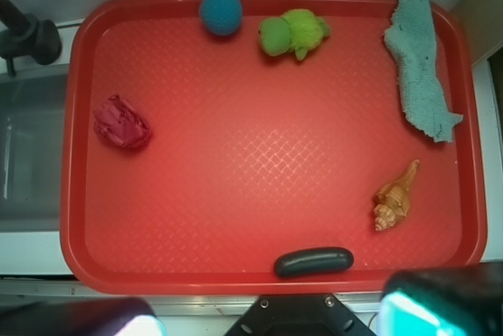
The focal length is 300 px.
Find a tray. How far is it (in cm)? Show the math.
Location: (317, 188)
Edge pixels: (64, 142), (479, 142)
Size in pixels = 479 − 64 = 415 px
Physical size ≈ 39.9 cm
Depth = focal length × physical size / size in pixels = 300 × 39.9 / 415 = 28.8 cm
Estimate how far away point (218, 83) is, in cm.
29.4
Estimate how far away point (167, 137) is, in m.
0.290
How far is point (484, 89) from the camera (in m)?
0.303
